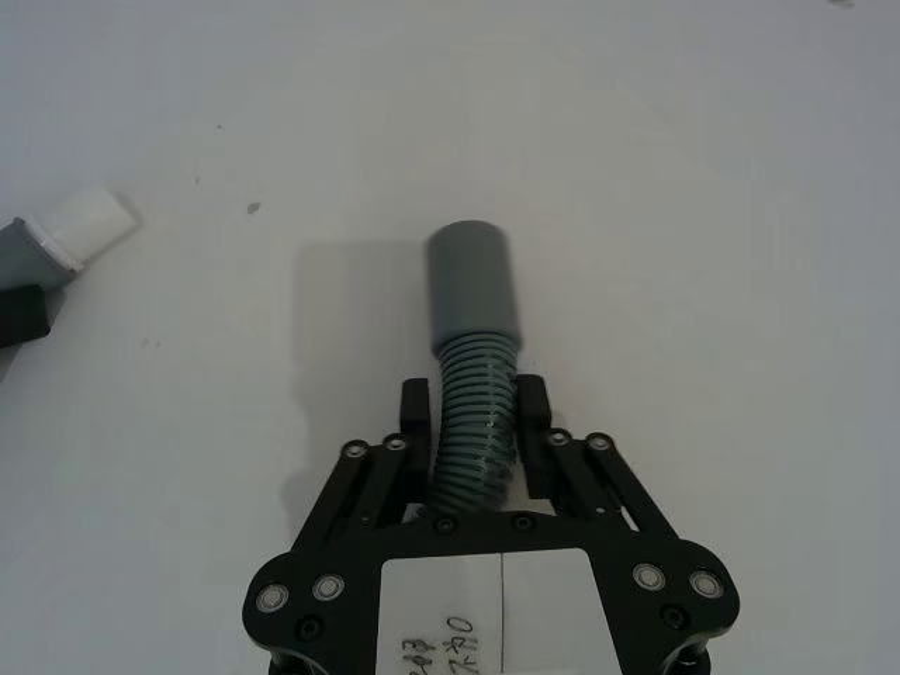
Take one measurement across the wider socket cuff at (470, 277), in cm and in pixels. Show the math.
Real size ≈ 3.7 cm
Edges: (466, 220), (475, 333)
Size in the image = √((475 − 466)² + (333 − 220)²) = 113 px
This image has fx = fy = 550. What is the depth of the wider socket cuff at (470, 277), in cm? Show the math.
Distance = focal length × real size / size in the image = 550 × 3.7 / 113 = 18.0 cm
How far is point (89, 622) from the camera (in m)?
0.139
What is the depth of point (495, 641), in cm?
9.4
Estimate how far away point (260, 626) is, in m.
0.099
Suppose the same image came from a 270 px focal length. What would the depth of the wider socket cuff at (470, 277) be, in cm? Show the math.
Distance = focal length × real size / size in the image = 270 × 3.7 / 113 = 8.8 cm
